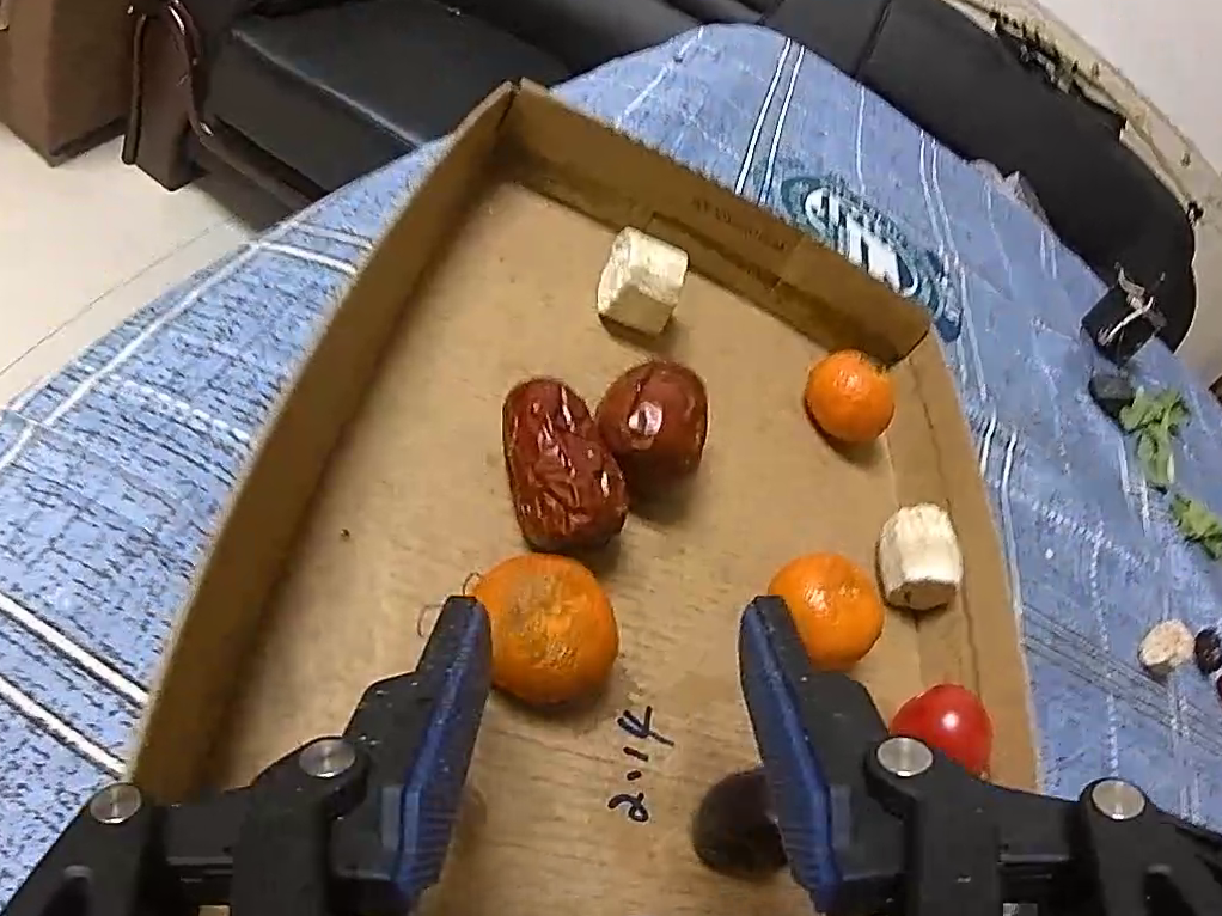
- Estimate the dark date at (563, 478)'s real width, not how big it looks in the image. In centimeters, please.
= 2.5
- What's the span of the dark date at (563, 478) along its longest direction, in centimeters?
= 4.2
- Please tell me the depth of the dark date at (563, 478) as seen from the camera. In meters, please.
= 0.164
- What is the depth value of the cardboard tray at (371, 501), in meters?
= 0.165
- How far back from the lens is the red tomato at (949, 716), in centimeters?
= 17.6
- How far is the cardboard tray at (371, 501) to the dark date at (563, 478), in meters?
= 0.046
